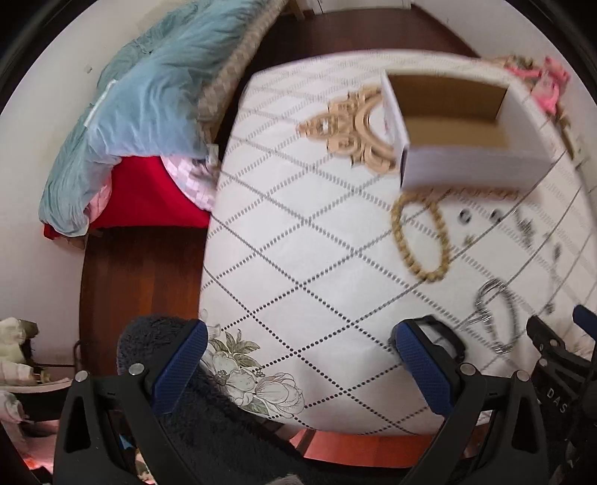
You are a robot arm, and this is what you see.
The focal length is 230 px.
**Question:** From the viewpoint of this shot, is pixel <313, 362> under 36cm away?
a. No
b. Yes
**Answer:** b. Yes

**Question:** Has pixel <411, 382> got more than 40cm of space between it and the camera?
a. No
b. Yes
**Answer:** a. No

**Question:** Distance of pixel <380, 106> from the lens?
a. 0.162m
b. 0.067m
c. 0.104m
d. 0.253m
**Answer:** d. 0.253m

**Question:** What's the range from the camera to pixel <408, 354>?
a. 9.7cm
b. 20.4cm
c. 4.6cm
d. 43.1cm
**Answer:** a. 9.7cm

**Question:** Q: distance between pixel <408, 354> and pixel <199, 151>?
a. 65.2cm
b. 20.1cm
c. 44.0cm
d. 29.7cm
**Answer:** c. 44.0cm

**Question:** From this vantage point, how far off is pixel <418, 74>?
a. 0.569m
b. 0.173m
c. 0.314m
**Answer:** b. 0.173m

